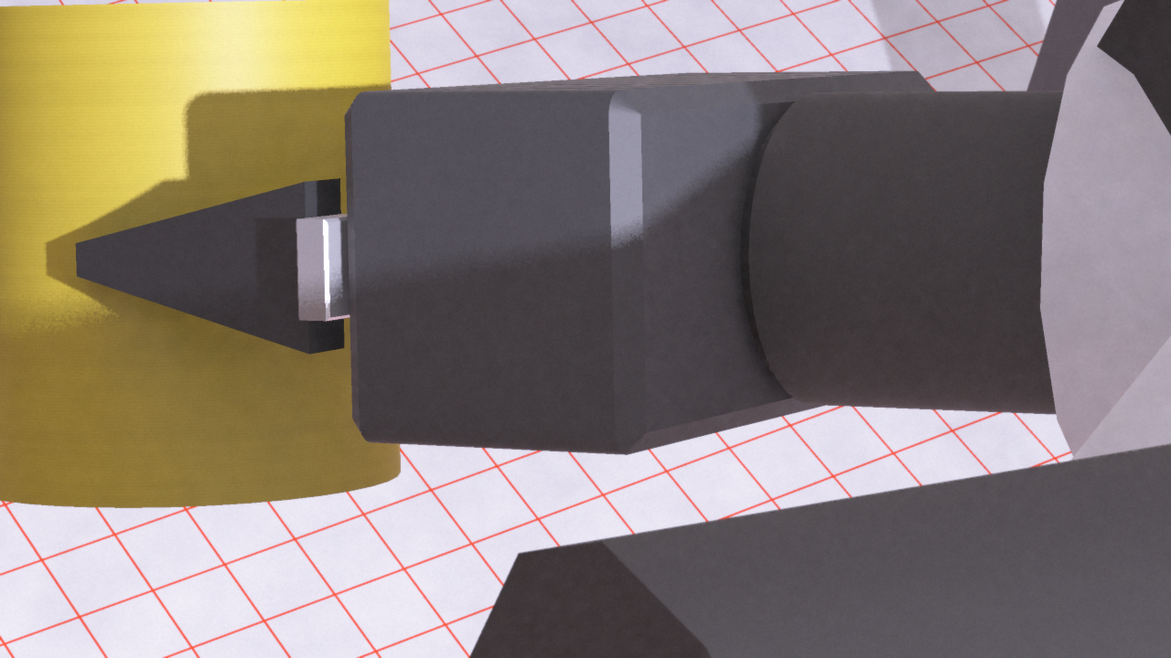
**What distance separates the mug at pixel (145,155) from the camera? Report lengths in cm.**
Around 61.0 centimetres.

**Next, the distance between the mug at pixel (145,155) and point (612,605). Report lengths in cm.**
About 28.9 centimetres apart.

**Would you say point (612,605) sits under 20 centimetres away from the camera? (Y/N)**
N

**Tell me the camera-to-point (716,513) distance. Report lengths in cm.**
Its depth is about 211.5 centimetres.

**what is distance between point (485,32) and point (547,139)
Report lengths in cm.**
It comes to 184.3 centimetres.

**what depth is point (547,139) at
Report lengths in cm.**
About 55.4 centimetres from the camera.

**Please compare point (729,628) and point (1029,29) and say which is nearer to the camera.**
Point (729,628) is closer.

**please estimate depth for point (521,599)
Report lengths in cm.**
Approximately 36.1 centimetres.

